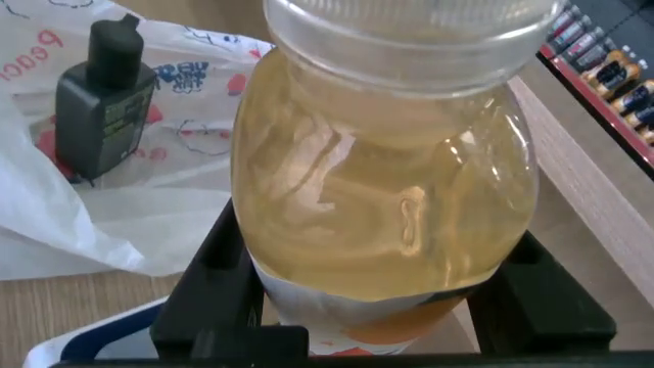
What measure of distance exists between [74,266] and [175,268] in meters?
0.067

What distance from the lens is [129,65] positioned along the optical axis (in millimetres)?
232

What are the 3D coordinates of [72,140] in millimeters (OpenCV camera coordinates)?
(-196, -32, 256)

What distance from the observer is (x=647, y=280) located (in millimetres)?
195

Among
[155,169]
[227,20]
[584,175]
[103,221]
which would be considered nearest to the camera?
[584,175]

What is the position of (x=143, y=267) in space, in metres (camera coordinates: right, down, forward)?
(-0.130, 0.060, 0.236)

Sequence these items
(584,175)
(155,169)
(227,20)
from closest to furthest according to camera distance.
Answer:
(584,175)
(155,169)
(227,20)

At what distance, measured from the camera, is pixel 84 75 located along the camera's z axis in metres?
0.232

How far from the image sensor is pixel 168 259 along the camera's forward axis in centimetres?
25.4

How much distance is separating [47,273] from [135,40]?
17.1 centimetres

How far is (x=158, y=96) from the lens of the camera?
0.348 m

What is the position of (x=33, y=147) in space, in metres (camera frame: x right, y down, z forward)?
(-0.190, -0.022, 0.214)

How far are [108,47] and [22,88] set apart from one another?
12.3 cm

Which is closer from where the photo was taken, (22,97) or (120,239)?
(120,239)

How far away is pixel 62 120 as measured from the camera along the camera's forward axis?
244 mm

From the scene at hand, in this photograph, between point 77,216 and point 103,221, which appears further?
point 103,221

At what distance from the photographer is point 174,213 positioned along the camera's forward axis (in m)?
0.307

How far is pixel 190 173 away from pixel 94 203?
92 mm

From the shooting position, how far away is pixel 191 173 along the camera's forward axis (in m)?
0.349

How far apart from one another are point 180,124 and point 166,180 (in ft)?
0.244

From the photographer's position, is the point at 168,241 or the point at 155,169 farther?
the point at 155,169

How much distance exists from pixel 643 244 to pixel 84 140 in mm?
383

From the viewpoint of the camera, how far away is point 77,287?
0.240 m
